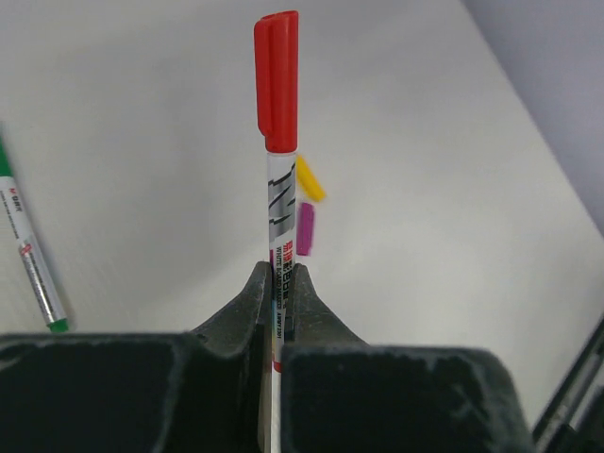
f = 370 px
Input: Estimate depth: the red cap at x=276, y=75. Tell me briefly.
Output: It's about 11 centimetres away.
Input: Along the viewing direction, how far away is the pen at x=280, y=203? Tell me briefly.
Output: I'd say 13 centimetres.
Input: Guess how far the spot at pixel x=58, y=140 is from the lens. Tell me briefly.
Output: The camera is 24 centimetres from the spot at pixel x=58, y=140.
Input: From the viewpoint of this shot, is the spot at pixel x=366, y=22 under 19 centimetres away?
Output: nope
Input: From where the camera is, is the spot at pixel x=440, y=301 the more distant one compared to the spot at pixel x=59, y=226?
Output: yep
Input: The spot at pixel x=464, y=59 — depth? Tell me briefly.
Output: 44 centimetres.
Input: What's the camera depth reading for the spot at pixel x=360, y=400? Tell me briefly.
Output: 3 centimetres or so.
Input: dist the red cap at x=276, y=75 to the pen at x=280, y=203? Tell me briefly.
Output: Close to 4 centimetres.
